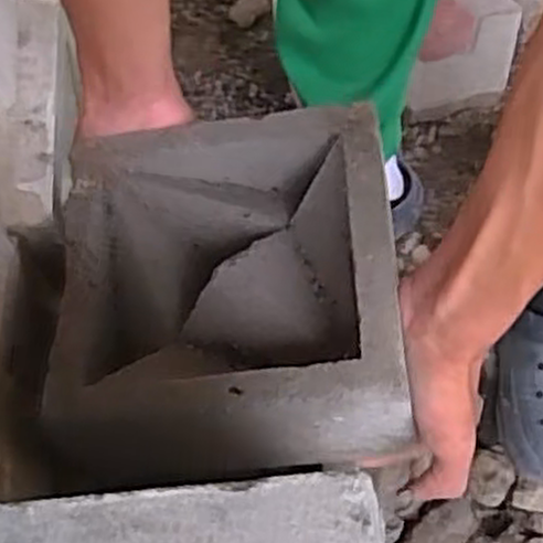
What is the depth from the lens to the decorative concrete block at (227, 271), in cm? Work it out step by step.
Edge pixels: (222, 119), (222, 479)
Actual size across the line of sight ≈ 21.7 cm
Size in pixels = 479 − 119 = 360 px
Focal length ≈ 860 px
Distance from the camera = focal length × actual size / size in pixels = 860 × 21.7 / 360 = 51.8 cm
